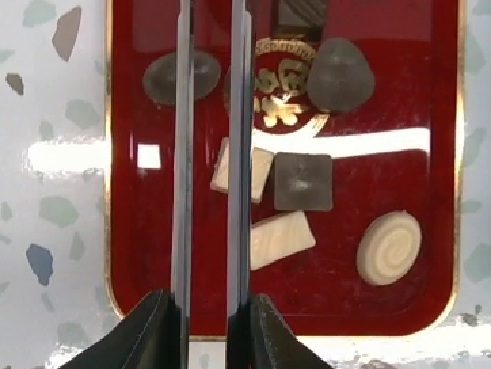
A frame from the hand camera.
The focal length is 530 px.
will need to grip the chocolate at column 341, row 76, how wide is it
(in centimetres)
around 3.0 centimetres
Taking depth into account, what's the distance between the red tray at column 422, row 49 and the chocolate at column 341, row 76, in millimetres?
around 52 millimetres
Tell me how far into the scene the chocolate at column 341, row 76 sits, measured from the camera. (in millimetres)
around 246 millimetres
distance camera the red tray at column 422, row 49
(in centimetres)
around 26.5 centimetres
